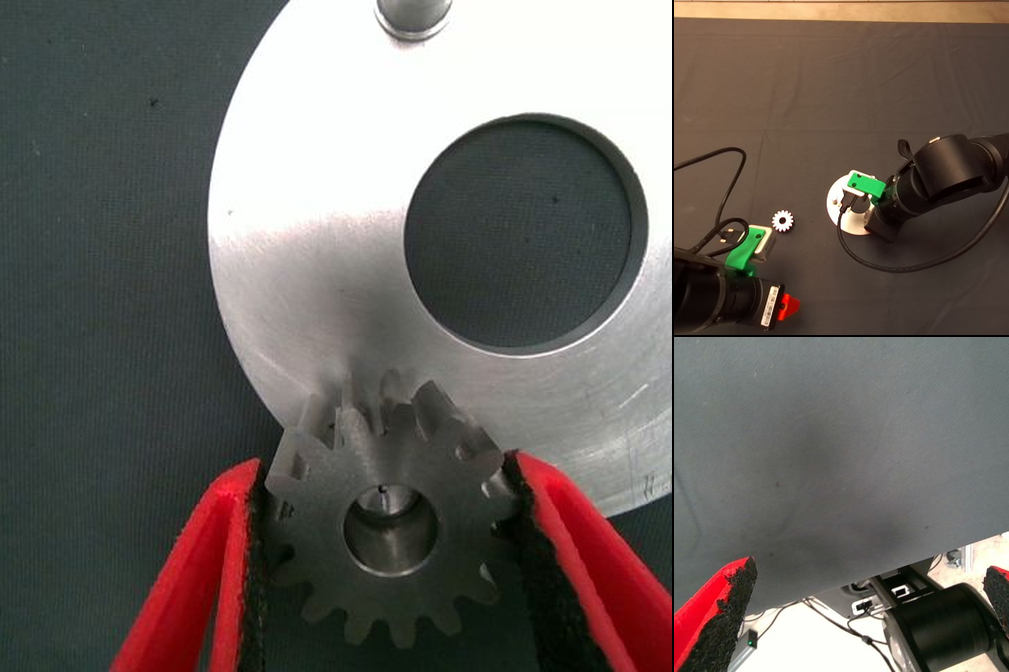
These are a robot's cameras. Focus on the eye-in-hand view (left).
**Question:** Report the point-to-point distance between the darker steel toothed gear at <388, 525> and point <441, 546>. In cm, please. A rough figure will do.
**Answer:** 1 centimetre

**Question:** Which is nearer to the camera, would you say: point <414, 377> or the darker steel toothed gear at <388, 525>?
**Answer:** the darker steel toothed gear at <388, 525>

**Question:** In terms of distance to the camera, which is greater: point <185, 98> or point <441, 546>?
**Answer:** point <185, 98>

**Question:** Point <32, 433> or point <165, 90>: which one is nearer the camera?
**Answer:** point <165, 90>

**Question:** What's the distance to the flat round silver carrier plate at <306, 268> from the camera position? In cm, please. A rough figure will do.
**Answer:** 12 centimetres

**Question:** Determine the distance from the flat round silver carrier plate at <306, 268> to point <574, 29>. In cm, please. A rough figure will do.
**Answer:** 7 centimetres

